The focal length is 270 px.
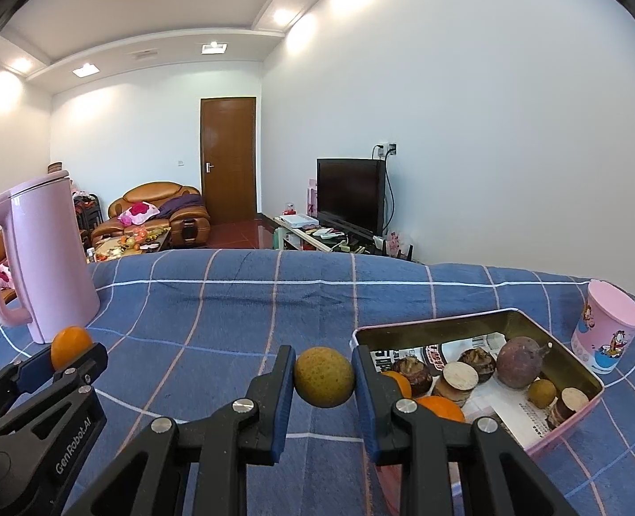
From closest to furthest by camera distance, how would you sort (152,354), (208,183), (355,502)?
1. (355,502)
2. (152,354)
3. (208,183)

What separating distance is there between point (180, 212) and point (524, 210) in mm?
3291

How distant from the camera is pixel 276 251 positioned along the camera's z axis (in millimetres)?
346

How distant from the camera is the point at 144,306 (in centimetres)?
30.6

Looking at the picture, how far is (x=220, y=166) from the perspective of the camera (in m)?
3.92

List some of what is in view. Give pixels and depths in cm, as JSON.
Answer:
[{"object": "yellow-green fruit", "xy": [323, 377], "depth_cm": 9.8}]

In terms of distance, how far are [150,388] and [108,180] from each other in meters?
4.37

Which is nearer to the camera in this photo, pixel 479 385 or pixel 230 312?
pixel 479 385

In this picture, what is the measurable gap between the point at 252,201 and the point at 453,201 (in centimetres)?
363.2

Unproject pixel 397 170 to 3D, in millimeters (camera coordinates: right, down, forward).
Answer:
(473, -530, 1534)

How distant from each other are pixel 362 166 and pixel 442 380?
1562mm

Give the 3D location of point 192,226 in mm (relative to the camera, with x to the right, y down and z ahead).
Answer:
(-1474, -398, 2983)

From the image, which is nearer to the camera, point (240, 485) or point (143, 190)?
point (240, 485)

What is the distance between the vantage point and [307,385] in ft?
0.32

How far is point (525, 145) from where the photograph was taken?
796mm

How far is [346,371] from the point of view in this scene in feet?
0.33

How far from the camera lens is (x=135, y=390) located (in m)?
0.19

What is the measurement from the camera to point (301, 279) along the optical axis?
30.8 cm
